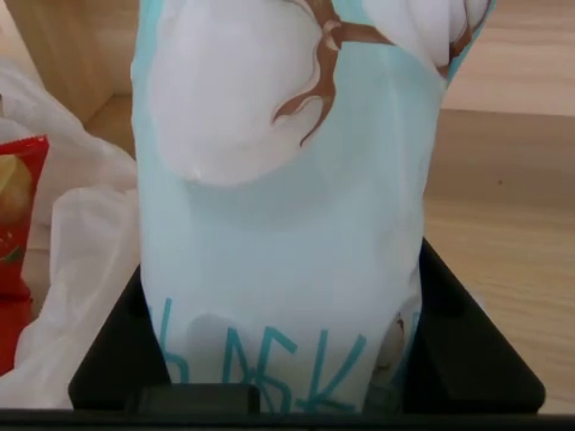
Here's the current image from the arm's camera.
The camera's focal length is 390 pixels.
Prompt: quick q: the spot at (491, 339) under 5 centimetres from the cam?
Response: no

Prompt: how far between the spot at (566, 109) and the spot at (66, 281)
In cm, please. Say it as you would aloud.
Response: forty-six centimetres

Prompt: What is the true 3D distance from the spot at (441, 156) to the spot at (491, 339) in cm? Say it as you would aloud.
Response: thirty-five centimetres

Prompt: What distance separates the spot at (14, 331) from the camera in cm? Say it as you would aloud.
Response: twenty-two centimetres

